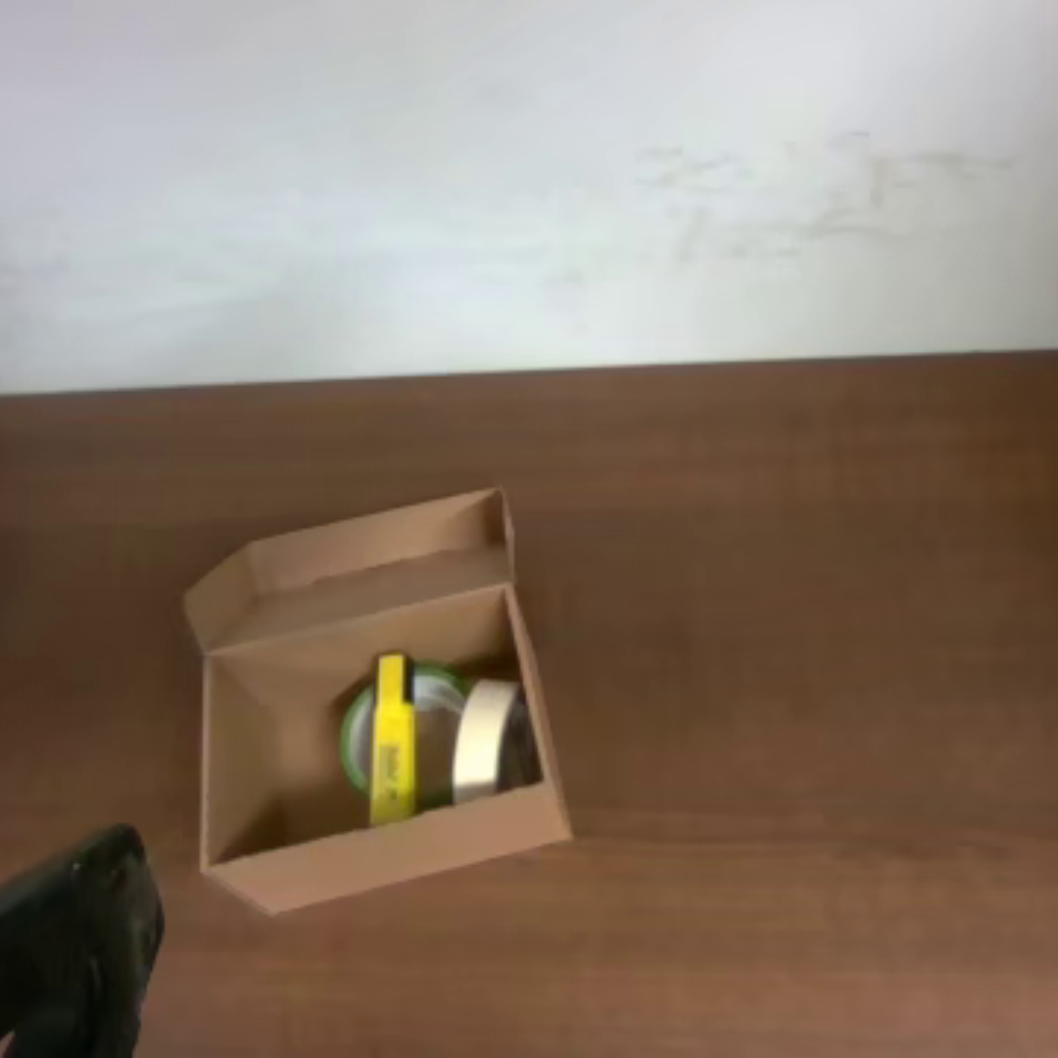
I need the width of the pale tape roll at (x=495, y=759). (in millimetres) The pale tape roll at (x=495, y=759): about 46 millimetres.
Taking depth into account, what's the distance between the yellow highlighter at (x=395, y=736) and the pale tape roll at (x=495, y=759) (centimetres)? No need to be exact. ~7 centimetres
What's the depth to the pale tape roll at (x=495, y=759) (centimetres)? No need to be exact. About 55 centimetres.
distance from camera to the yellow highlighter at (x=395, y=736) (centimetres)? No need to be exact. It's about 57 centimetres away.
